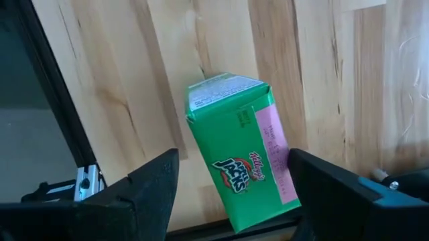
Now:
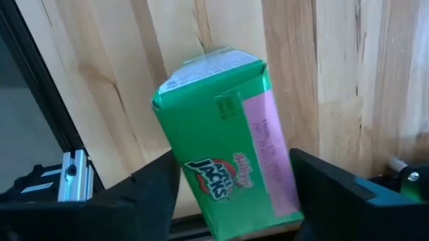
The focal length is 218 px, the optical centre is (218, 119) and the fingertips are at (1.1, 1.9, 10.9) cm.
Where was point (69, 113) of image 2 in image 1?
[85, 131]
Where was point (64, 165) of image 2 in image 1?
[78, 179]
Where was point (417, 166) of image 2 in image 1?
[398, 175]
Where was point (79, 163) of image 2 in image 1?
[92, 177]
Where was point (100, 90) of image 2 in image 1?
[113, 111]
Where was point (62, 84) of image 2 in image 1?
[80, 105]
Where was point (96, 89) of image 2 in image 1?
[109, 110]
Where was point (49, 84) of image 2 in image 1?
[70, 105]
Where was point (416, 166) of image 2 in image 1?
[397, 175]
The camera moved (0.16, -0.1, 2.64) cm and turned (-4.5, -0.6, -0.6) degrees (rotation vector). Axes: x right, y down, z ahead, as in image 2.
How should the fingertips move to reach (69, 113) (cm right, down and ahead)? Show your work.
Match in image 1: (85, 131)
Lens distortion: small
Corrected for the turn = (85, 131) rotated by (4.5, 0.6, 0.6) degrees = (88, 112)
Disparity in x = 88 - 69 = 19 px
Pixels from centre = 88 - 218 = -130 px
Depth = (focal length * move right - pixels from centre * move ahead) / disparity = (218 * 0.16 - (-130) * 2.64) / 19 = (34.88 - (-343.2)) / 19 = 378.08 / 19 = 19.9 cm
Right of the camera ≈ -13.8 cm
Down from the camera ≈ -0.6 cm
Offset = (right, down, depth) - fingertips = (-13.8, -0.6, 19.9) - (1.1, 1.9, 10.9) = (-14.9, -2.5, 9.0) cm
If I closed now, would that point be between the fingertips? no
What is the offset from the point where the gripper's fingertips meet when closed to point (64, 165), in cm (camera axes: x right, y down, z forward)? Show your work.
Match in image 1: (78, 179)
Lens distortion: small
Corrected for the turn = (78, 179) rotated by (4.5, 0.6, 0.6) degrees = (83, 159)
Disparity in x = 83 - 64 = 19 px
Pixels from centre = 83 - 218 = -135 px
Depth = (focal length * move right - pixels from centre * move ahead) / disparity = (218 * 0.16 - (-135) * 2.64) / 19 = (34.88 - (-356.4)) / 19 = 391.28 / 19 = 20.6 cm
Right of the camera ≈ -14.7 cm
Down from the camera ≈ 4.4 cm
Offset = (right, down, depth) - fingertips = (-14.7, 4.4, 20.6) - (1.1, 1.9, 10.9) = (-15.8, 2.5, 9.7) cm
If I closed now, would that point be between the fingertips? no
